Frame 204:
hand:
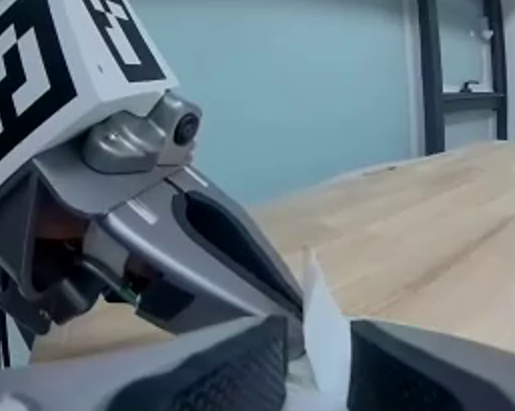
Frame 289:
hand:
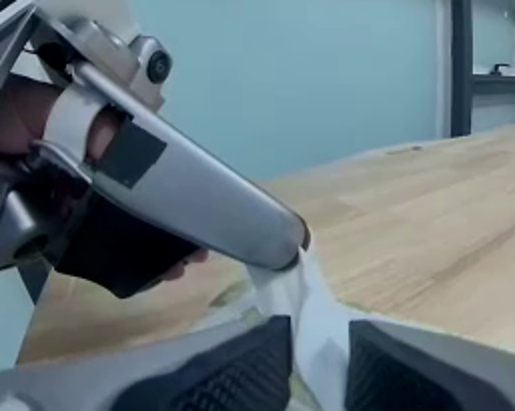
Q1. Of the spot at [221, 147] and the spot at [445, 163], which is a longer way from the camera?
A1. Probably the spot at [221, 147].

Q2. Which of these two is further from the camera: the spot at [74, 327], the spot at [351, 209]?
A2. The spot at [351, 209] is further.

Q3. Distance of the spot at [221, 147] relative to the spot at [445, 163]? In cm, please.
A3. About 65.5 centimetres.

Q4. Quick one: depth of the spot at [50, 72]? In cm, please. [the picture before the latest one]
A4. It's roughly 8.4 centimetres from the lens.

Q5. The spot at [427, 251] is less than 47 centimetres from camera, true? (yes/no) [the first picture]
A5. Yes.

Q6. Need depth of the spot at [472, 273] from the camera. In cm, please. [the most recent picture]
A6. Around 22.9 centimetres.

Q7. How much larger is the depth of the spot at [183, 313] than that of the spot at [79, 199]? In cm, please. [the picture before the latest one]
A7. 2.1 centimetres, approximately.

